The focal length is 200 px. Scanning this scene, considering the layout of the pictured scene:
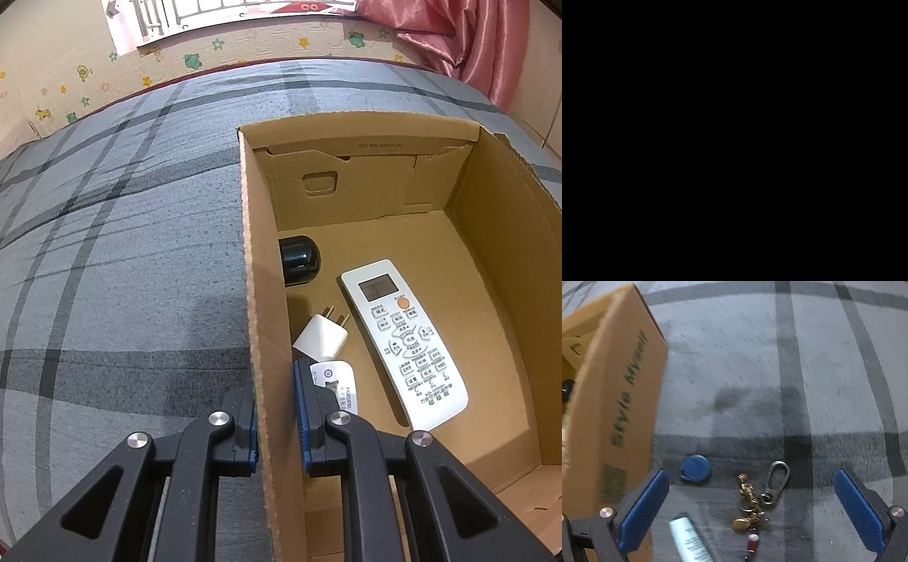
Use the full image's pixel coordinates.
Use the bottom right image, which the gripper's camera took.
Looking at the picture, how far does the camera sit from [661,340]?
9.37 inches

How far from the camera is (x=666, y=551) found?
6.69 inches

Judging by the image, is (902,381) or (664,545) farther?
(902,381)

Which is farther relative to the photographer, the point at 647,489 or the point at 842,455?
the point at 842,455

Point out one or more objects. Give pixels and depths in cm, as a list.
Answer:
- cardboard box [593,394]: 12.5 cm
- bed [822,364]: 22.3 cm
- keychain [756,501]: 17.9 cm

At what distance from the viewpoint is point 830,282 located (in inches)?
11.37

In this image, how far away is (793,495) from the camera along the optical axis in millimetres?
177

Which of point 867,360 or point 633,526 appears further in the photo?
point 867,360

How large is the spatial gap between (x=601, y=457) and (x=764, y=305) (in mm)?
294

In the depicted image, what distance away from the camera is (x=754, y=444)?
7.89 inches

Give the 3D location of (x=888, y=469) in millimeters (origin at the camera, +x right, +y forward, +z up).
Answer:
(161, 165, -54)

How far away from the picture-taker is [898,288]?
0.265 metres

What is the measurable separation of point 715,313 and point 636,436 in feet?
0.706

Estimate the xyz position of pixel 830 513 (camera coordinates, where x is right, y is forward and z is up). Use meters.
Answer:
(0.089, 0.163, -0.090)

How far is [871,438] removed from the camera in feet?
0.594

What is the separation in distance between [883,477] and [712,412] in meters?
0.198

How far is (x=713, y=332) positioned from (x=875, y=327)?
256mm

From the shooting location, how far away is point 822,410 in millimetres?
202
